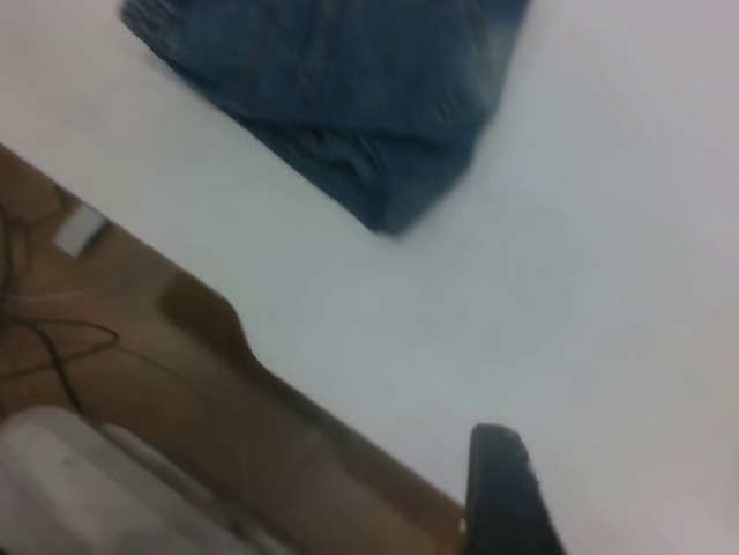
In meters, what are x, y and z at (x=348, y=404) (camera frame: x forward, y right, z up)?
(0.495, -0.011, -0.085)

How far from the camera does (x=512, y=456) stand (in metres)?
0.11

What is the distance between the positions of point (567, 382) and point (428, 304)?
10.9cm

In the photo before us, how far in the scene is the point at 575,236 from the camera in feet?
1.66

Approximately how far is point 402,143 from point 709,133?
0.22 meters

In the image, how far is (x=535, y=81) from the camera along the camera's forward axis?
533mm

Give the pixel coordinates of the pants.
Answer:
(345, 94)

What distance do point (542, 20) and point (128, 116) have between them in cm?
33.4

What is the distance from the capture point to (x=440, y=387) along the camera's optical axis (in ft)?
1.62

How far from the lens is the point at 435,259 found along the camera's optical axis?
1.681 feet

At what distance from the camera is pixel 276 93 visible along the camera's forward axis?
55.9 centimetres

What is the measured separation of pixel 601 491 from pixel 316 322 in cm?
22.5

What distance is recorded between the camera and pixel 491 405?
486 mm

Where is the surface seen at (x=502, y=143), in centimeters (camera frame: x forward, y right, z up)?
(52.4, 10.4, 10.4)

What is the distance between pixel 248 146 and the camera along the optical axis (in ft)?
1.81
